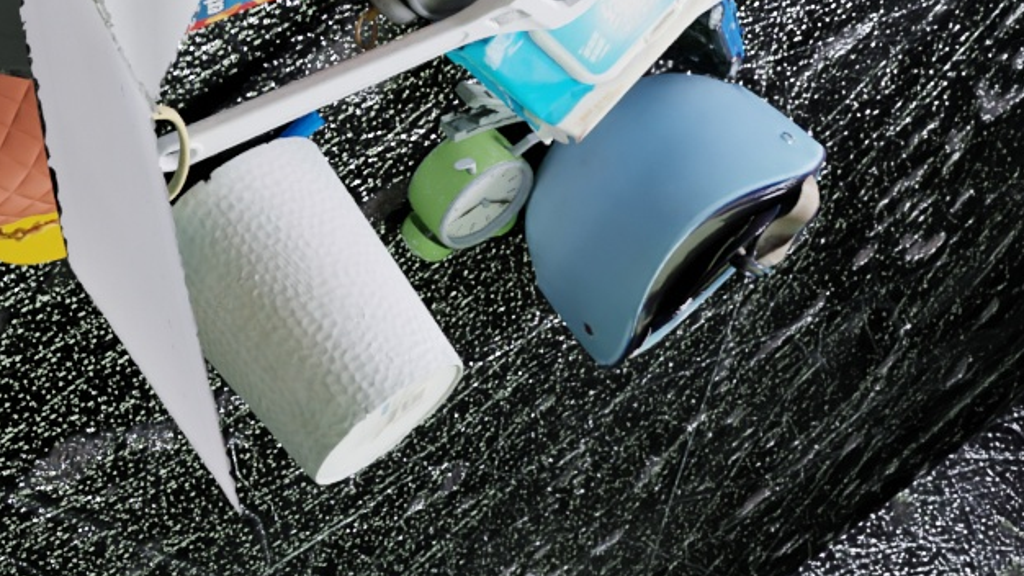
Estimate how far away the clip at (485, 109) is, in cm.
100.4
